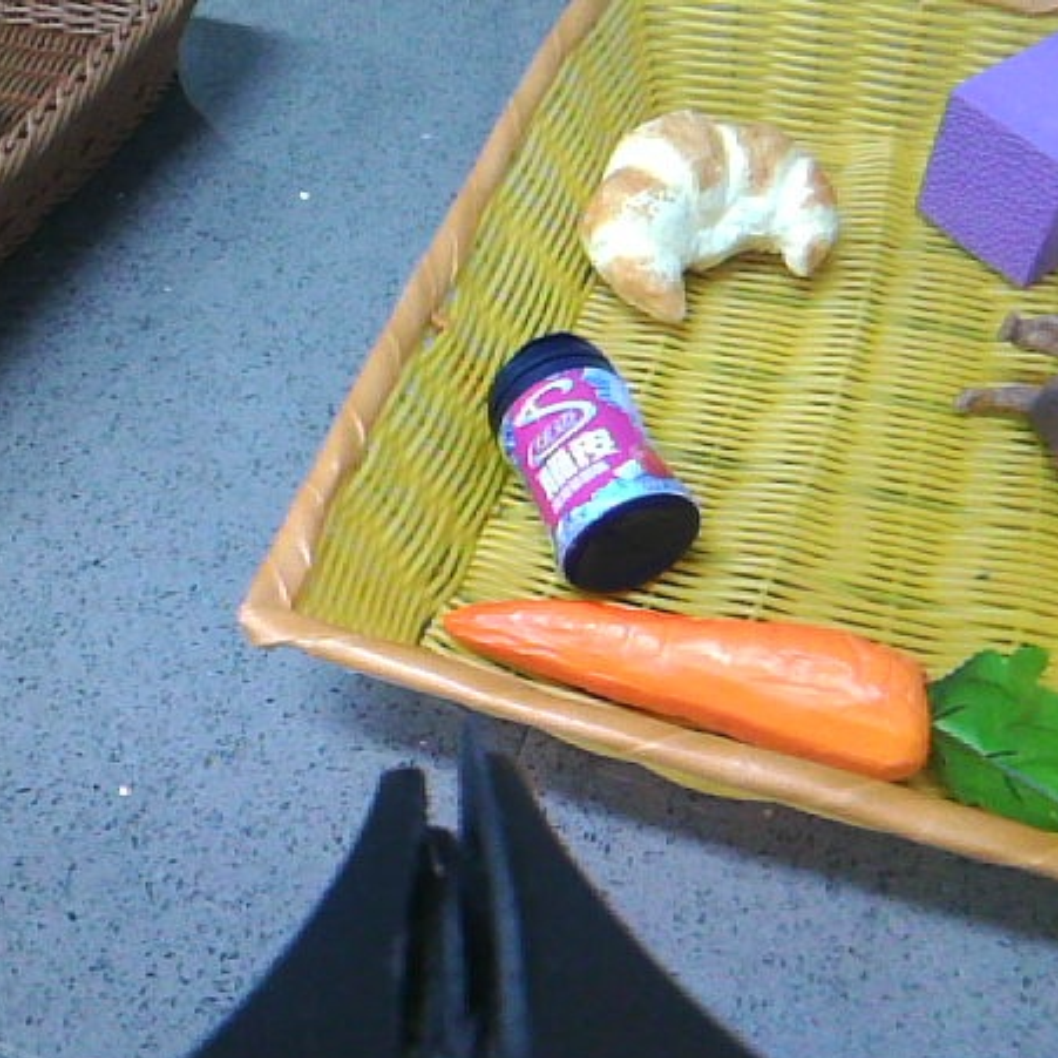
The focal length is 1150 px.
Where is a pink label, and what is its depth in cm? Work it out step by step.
Pixel: (592, 460)
Edges: (519, 351), (653, 579)
Size in pixels = sqrt((653 - 519)^2 + (579 - 351)^2) = 264 px
True size ≈ 8.8 cm
Distance = focal length * true size / size in pixels = 1150 * 8.8 / 264 = 38.3 cm
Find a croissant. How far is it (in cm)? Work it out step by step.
Pixel: (709, 209)
Edges: (586, 247), (819, 168)
Size in pixels = sqrt((819 - 586)^2 + (247 - 168)^2) = 246 px
True size ≈ 9.6 cm
Distance = focal length * true size / size in pixels = 1150 * 9.6 / 246 = 44.9 cm
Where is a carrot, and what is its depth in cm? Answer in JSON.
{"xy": [697, 681], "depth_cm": 32.8}
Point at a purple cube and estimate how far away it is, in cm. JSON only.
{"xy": [1054, 158], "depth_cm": 41.7}
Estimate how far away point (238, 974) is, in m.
0.319
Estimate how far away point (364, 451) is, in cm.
35.7
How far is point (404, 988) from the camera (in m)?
0.075
